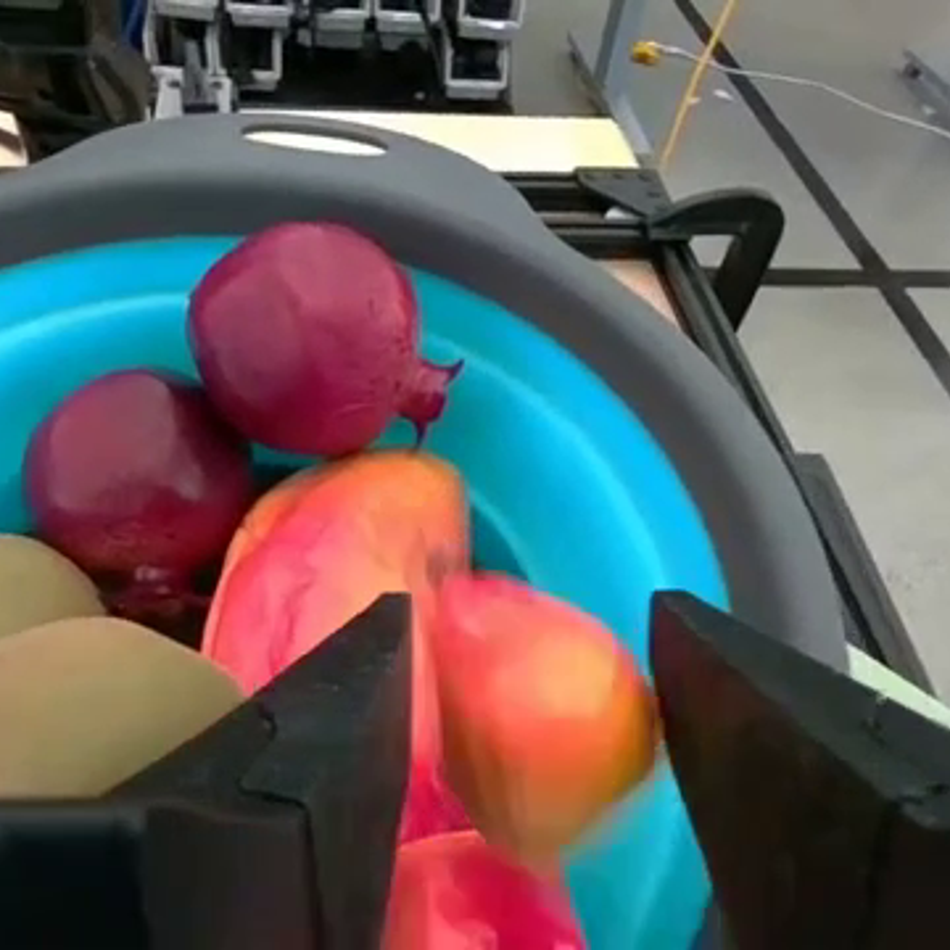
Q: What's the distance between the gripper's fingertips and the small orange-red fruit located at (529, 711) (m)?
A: 0.018
